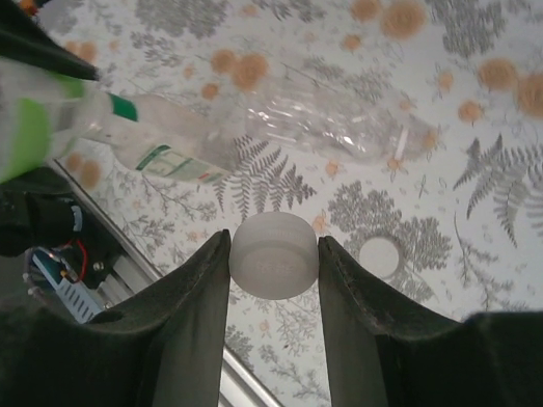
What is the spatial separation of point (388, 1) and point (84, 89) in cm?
32.7

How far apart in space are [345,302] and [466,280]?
0.305 meters

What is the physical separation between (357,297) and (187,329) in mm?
36

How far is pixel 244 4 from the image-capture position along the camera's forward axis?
47.8cm

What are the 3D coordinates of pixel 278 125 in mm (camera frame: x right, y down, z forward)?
(8, -86, 442)

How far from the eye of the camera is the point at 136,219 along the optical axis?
516 millimetres

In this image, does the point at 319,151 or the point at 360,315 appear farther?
the point at 319,151

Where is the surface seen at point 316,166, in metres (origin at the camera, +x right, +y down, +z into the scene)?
(0.046, -0.038, 0.419)

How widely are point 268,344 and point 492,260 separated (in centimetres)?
22.8

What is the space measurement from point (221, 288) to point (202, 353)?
30 mm

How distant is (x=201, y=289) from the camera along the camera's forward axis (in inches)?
3.68

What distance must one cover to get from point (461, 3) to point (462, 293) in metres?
0.267

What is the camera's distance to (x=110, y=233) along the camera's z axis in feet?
1.751

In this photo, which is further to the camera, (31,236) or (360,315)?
(31,236)

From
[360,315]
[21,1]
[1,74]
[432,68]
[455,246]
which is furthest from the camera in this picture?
[21,1]

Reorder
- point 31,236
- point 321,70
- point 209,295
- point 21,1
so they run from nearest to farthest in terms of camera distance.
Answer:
point 209,295 < point 321,70 < point 31,236 < point 21,1

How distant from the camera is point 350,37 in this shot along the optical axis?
416mm

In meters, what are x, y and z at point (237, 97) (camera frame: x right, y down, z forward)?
(-0.040, -0.123, 0.469)

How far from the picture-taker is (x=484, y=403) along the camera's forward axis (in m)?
0.037

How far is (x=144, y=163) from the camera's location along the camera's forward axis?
1.203 ft

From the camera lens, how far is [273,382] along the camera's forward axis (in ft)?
1.364

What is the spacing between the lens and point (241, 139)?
0.461 metres
